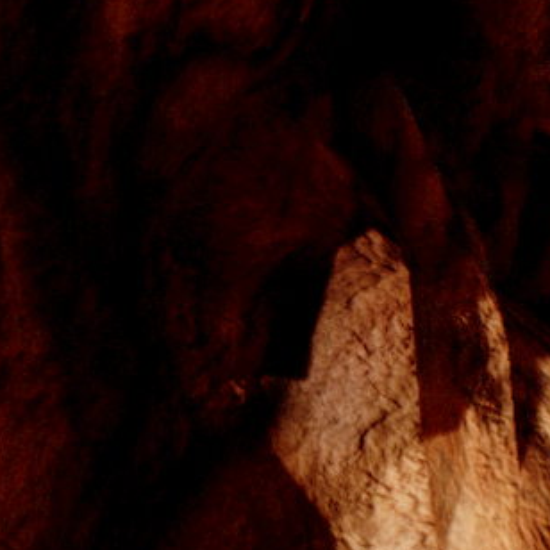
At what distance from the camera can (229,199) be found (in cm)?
399

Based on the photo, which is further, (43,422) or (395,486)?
(395,486)

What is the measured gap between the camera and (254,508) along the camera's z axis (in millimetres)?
3523

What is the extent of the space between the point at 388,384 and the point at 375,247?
968 millimetres

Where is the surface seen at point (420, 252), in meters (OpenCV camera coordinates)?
(1.17, -0.16, 5.18)

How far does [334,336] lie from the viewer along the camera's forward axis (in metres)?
4.03

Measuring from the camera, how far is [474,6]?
810 cm

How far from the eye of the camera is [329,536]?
12.7 ft

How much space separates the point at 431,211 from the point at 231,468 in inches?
121

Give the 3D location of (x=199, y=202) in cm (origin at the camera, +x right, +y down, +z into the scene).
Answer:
(-53, -48, 390)

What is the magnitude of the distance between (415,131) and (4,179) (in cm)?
417

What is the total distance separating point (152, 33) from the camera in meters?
3.61

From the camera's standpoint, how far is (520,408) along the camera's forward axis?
17.5 feet

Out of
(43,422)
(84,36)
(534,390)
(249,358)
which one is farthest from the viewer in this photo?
(534,390)

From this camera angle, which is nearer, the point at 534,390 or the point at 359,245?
the point at 359,245

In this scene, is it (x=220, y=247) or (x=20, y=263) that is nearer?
(x=20, y=263)

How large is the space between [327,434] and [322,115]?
2.60 m

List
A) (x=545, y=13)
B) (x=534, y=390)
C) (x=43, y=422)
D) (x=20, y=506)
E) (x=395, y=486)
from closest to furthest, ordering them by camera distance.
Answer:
(x=20, y=506)
(x=43, y=422)
(x=395, y=486)
(x=534, y=390)
(x=545, y=13)

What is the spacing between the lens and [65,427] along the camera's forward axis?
266cm

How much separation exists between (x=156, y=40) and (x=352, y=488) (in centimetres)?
324

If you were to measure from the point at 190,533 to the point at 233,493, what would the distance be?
1.18ft

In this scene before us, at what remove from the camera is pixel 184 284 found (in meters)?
3.71

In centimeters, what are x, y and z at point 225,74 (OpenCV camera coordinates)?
(-38, -140, 420)
